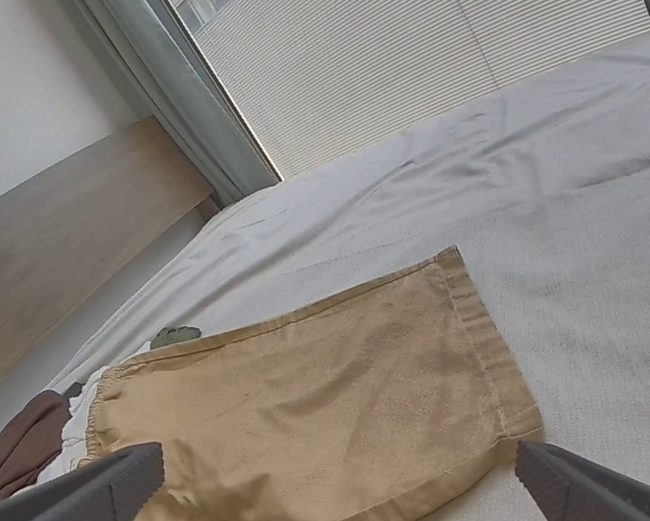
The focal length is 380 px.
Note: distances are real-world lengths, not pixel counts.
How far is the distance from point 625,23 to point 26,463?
1.61 m

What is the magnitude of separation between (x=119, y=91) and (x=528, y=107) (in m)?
1.45

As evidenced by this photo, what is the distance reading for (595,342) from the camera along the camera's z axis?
0.21 meters

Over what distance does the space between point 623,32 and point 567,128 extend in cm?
71.4

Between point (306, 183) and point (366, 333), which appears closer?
point (366, 333)

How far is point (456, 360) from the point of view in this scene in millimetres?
260

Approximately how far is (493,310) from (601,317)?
85 millimetres

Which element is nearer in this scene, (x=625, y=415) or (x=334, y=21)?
(x=625, y=415)

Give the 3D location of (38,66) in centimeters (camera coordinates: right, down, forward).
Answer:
(-104.4, -69.4, 109.7)

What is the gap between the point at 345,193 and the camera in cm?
78.7

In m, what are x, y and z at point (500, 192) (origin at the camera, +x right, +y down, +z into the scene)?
(0.213, -0.082, 0.434)

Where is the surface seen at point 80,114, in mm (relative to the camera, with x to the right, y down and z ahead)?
(-902, -533, 1211)

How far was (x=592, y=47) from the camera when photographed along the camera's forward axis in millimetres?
838

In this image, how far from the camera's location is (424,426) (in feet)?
0.74

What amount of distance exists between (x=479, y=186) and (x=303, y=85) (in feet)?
3.21

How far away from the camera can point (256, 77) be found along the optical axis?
131.7 cm

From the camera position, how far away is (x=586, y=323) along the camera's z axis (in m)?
0.22

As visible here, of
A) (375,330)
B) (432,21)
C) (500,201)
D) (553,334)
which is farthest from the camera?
(432,21)

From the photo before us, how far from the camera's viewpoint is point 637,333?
0.627ft

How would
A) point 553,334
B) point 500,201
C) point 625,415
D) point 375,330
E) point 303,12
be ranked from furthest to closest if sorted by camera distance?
point 303,12 > point 500,201 > point 375,330 > point 553,334 > point 625,415

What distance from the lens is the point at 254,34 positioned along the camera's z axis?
1221 millimetres

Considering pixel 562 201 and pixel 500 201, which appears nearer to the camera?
pixel 562 201

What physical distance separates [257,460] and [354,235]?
372mm
